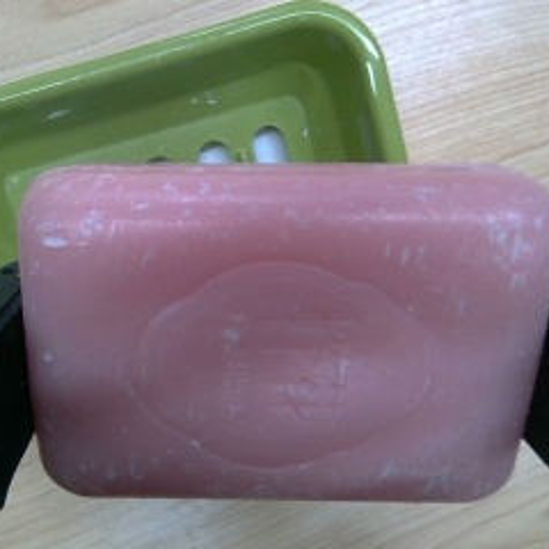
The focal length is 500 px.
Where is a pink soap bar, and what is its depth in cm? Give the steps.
Location: (284, 314)
Opposite edges: (28, 332), (543, 332)
Size in pixels = 543 − 28 = 515 px
True size ≈ 7.2 cm
Depth = focal length × true size / size in pixels = 500 × 7.2 / 515 = 7.0 cm
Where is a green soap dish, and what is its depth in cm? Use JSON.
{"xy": [282, 72], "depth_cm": 14.4}
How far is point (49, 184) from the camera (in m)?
0.07
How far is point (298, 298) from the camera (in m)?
0.07
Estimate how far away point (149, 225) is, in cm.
6.3
